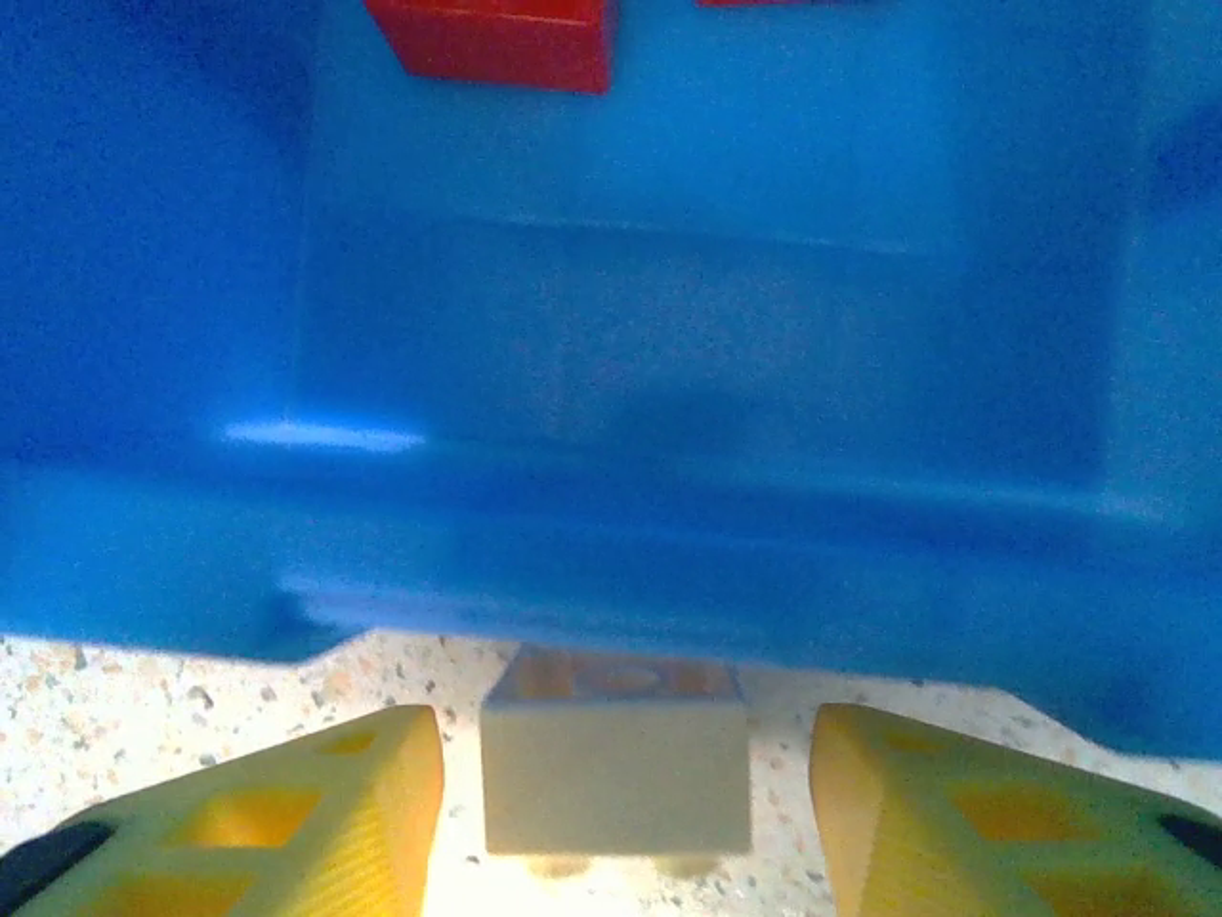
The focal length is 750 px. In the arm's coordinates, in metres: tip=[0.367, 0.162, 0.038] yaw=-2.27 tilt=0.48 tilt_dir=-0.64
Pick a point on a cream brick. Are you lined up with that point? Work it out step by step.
Cream brick: at (615, 774)
Going straight down, the gripper lands at: (624, 743)
Gap right in the picture ≈ -0.001 m
Gap up in the picture ≈ -0.002 m
Picture right, in the arm's axes = (cos(yaw), sin(yaw)) = (cos(-2.27), sin(-2.27)) = (-0.644, -0.765)
Picture up, in the arm's axes = (-sin(yaw), cos(yaw)) = (0.765, -0.644)
Move = gap right × picture right + gap up × picture up = -0.001 × (-0.644, -0.765) + (-0.002) × (0.765, -0.644) = (-0.001, 0.002) m
Target = tip + move = (0.367, 0.162) + (-0.001, 0.002) = (0.366, 0.164) m
Distance to move = √((-0.001)² + 0.002²) = 0.002 m
Lined up (within 0.02 m)? 0.002 < 0.02, so yes
